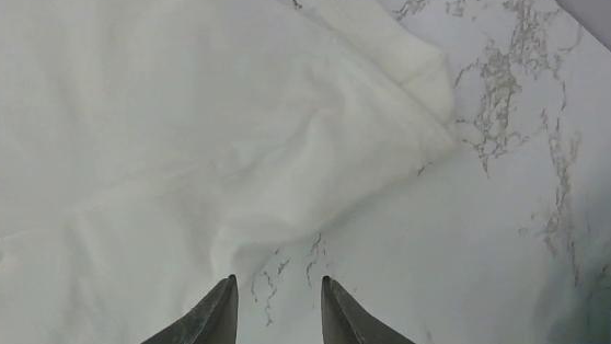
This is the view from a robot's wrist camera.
The sideways correction needed to align the end effector with the cloth at (x=148, y=127) is 0.070 metres to the left.
Along where the gripper points, the separation between its tips and the cloth at (x=148, y=127) is 0.111 metres.
